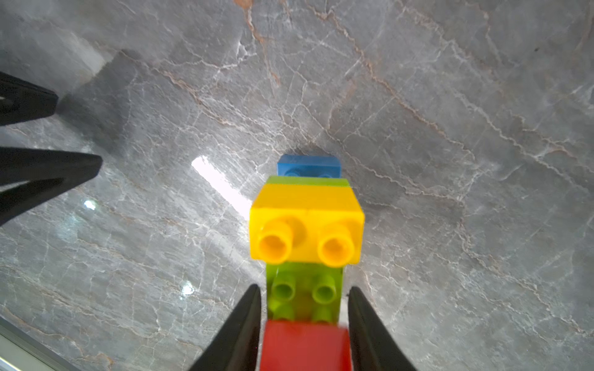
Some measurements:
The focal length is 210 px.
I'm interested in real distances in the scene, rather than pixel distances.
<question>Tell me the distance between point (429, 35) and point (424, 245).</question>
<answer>0.110 m</answer>
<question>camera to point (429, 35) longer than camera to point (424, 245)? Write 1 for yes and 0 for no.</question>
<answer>0</answer>
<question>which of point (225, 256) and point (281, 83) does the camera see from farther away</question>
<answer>Point (225, 256)</answer>
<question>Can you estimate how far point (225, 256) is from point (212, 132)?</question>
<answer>0.077 m</answer>
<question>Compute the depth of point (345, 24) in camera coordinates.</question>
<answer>0.101 m</answer>
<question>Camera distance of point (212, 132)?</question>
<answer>0.118 m</answer>
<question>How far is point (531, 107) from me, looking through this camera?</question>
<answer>0.109 m</answer>
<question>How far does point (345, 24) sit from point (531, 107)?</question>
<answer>0.105 m</answer>
